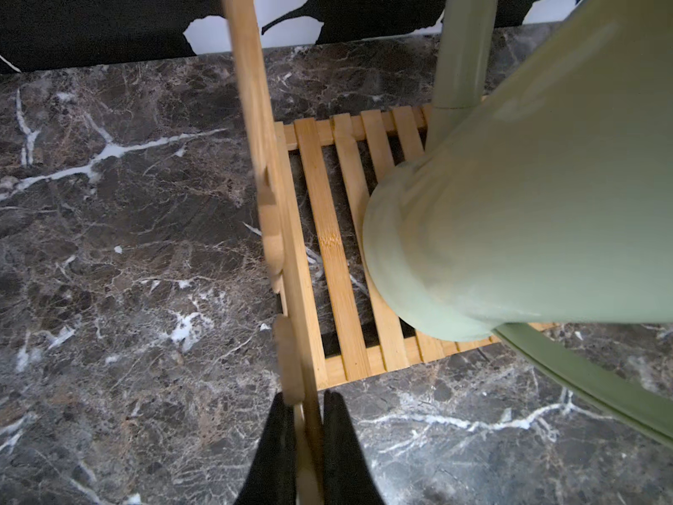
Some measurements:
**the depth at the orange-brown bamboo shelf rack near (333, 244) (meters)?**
0.236 meters

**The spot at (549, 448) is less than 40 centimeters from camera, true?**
yep

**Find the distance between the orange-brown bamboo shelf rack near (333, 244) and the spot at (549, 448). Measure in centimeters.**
24.6 centimeters

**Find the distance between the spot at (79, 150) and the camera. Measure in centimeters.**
22.7 centimeters

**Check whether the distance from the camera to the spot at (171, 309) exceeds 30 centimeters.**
nope

